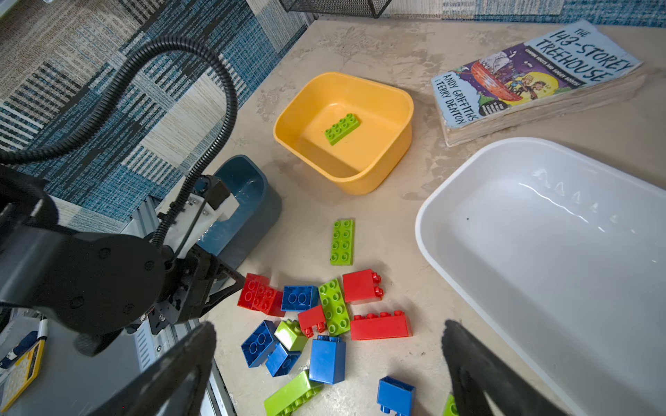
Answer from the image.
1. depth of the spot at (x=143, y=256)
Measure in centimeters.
17.6 cm
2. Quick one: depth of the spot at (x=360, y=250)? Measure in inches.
13.6 in
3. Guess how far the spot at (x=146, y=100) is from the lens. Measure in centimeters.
60.4 cm
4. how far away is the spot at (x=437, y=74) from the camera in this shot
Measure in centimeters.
42.3 cm
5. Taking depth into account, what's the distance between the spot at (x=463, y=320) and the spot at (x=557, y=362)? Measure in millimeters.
77 mm
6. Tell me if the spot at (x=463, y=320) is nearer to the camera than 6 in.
No
